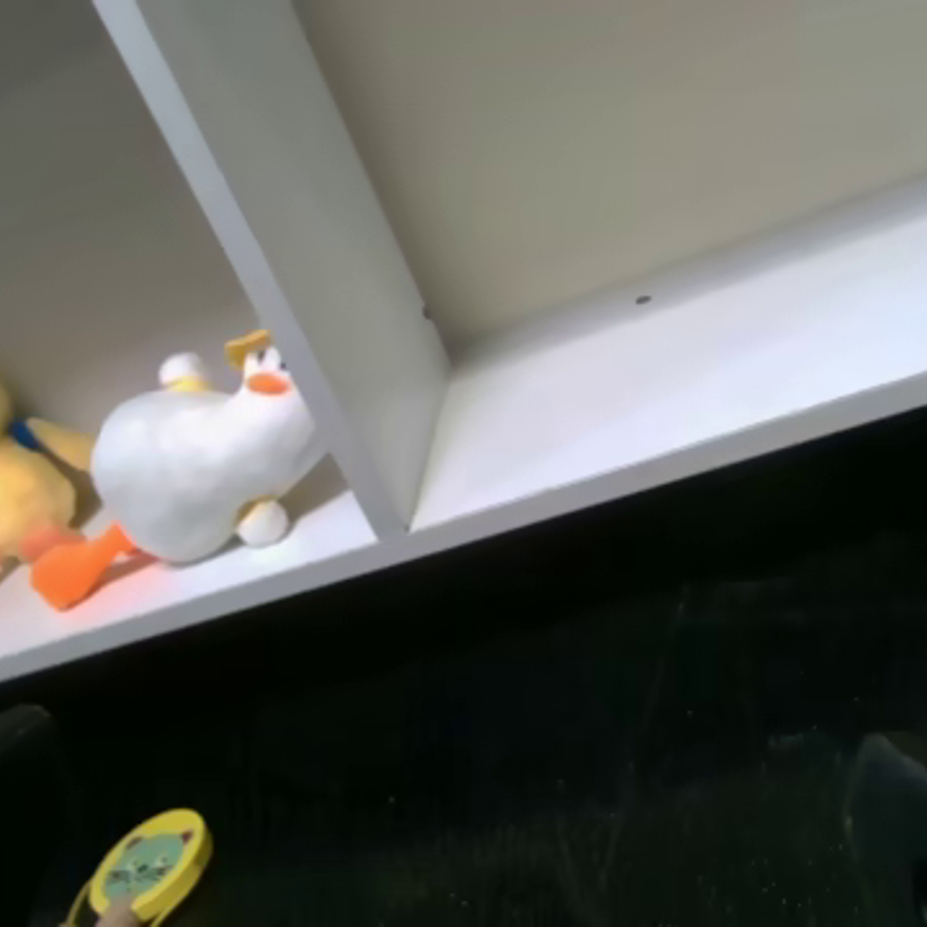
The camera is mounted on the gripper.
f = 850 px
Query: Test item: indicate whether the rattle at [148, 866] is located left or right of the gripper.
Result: left
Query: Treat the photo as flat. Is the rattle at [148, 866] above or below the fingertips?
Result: below
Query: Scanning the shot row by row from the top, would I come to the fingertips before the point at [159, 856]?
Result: yes
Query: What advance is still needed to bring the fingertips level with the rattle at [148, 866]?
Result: 14.7 centimetres
